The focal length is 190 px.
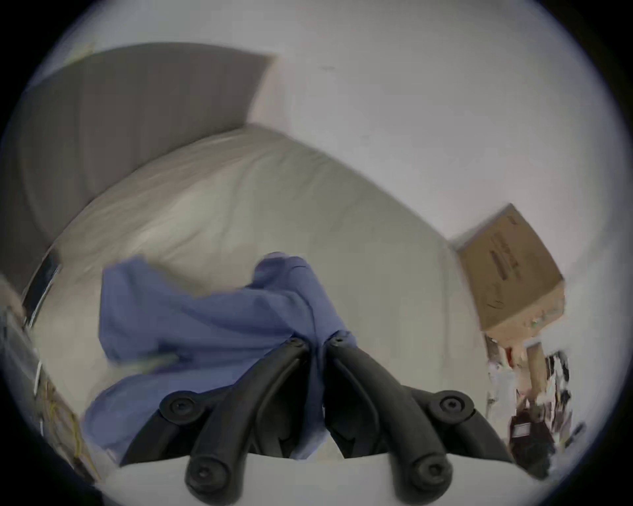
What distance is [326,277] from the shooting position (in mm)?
406

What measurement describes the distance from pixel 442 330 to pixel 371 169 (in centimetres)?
78.2

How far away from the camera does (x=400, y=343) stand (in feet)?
1.263

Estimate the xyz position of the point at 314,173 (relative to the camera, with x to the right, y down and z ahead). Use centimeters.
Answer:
(-1.1, -30.7, 67.4)

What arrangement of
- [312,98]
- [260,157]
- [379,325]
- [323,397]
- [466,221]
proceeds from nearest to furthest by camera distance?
[323,397], [379,325], [260,157], [312,98], [466,221]

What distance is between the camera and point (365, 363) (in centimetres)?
7.0

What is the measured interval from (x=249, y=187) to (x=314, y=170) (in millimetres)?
317

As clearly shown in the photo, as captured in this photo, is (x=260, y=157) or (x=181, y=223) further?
(x=260, y=157)

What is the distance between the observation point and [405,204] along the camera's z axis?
3.090ft

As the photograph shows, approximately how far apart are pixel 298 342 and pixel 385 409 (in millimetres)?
58

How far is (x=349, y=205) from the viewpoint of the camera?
2.084 feet

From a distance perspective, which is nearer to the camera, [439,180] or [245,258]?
[245,258]

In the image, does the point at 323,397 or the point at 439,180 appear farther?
the point at 439,180

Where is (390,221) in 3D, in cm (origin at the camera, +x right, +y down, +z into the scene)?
(30.2, -13.2, 72.2)

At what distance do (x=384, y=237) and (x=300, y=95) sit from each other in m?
0.757

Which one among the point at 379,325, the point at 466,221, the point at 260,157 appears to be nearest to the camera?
the point at 379,325

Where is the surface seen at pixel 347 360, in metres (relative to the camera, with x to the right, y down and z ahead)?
(0.014, 0.047, 0.073)

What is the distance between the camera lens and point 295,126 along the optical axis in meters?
0.789

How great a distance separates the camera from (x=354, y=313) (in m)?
0.381

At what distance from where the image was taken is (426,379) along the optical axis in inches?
13.67

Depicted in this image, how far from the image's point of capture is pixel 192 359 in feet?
0.622

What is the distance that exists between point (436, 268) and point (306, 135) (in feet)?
2.830

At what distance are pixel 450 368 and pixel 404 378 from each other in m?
0.226
